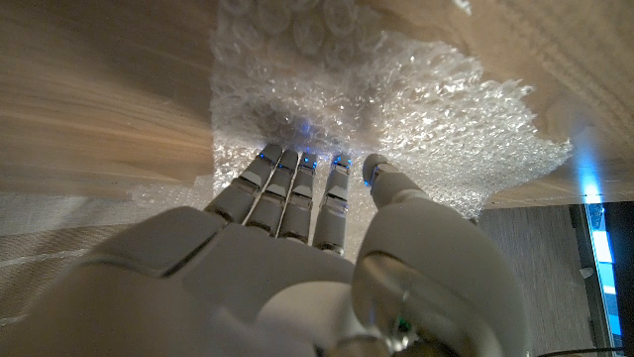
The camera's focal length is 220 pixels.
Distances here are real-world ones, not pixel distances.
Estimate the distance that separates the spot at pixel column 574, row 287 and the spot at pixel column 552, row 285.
0.3 ft

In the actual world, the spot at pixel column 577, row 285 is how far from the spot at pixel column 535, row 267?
0.7 ft

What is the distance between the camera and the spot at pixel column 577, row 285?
4.7 ft

